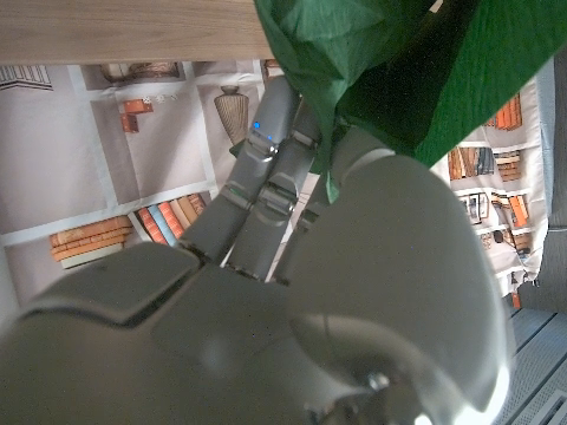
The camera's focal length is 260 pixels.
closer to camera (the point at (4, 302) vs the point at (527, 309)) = the point at (4, 302)
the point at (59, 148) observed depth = 51.7 centimetres
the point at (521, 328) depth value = 155.6 centimetres
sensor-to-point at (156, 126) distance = 56.5 centimetres
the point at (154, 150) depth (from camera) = 56.1 centimetres
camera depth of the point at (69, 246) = 51.9 centimetres
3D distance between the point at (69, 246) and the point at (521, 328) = 233.2 centimetres
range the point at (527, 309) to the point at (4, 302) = 259.5 centimetres
